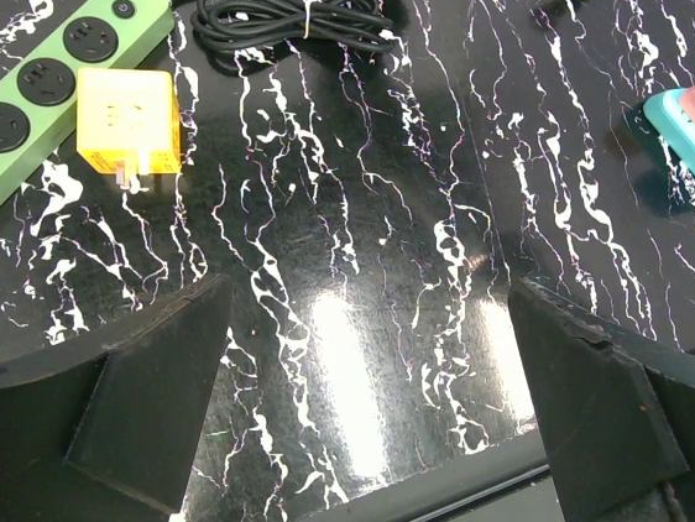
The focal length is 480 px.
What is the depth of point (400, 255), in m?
0.425
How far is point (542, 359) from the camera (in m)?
0.125
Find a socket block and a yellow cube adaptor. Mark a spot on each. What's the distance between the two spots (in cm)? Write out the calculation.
Socket block: pixel (124, 21), depth ≈ 36.5 cm
Yellow cube adaptor: pixel (126, 108), depth ≈ 32.6 cm
Gap across the image ≈ 8.0 cm
Depth gap = 36.5 - 32.6 = 3.9 cm
Total distance = sqrt(gap across the image^2 + depth gap^2) = sqrt(8.0^2 + 3.9^2) = 8.9 cm
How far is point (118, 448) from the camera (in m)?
0.085
